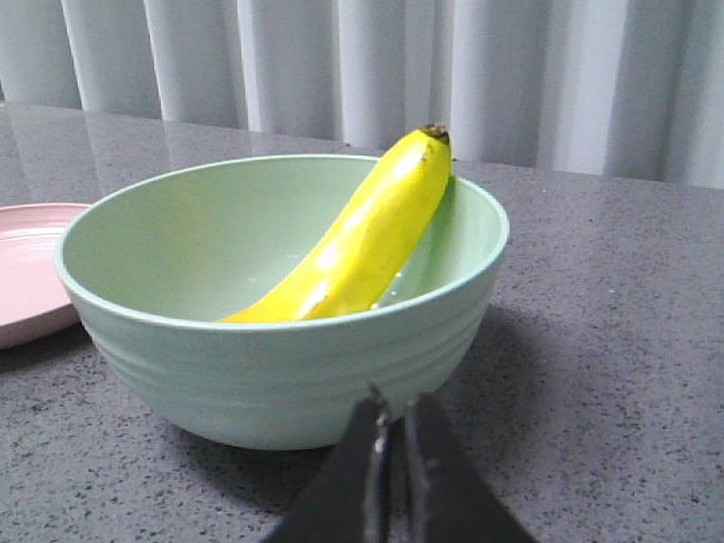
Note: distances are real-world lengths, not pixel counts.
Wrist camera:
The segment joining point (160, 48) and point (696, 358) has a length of 0.71 m.
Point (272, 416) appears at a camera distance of 0.24 m.
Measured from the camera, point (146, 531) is 0.26 m away.
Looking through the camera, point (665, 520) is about 0.26 m away.
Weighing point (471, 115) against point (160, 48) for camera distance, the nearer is point (471, 115).
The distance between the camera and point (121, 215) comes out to 0.34 m.
